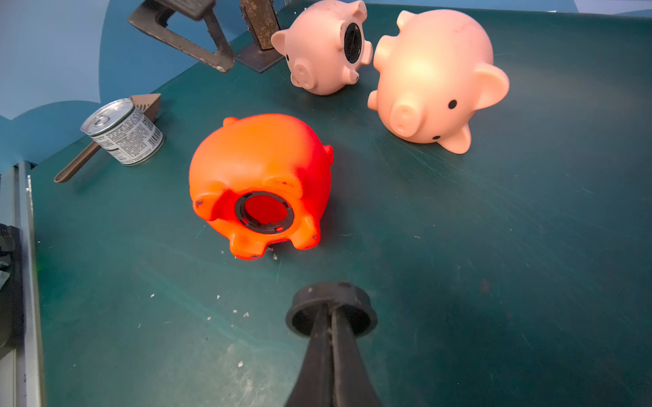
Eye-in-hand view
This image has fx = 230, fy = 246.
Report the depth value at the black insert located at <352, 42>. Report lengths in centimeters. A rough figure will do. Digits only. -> 33
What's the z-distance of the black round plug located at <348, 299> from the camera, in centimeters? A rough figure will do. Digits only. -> 9
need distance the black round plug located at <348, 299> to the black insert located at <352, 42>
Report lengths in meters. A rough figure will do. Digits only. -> 0.34
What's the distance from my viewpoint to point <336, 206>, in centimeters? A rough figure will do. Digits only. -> 24
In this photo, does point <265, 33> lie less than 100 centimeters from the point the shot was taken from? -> Yes
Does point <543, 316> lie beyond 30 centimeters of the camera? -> No
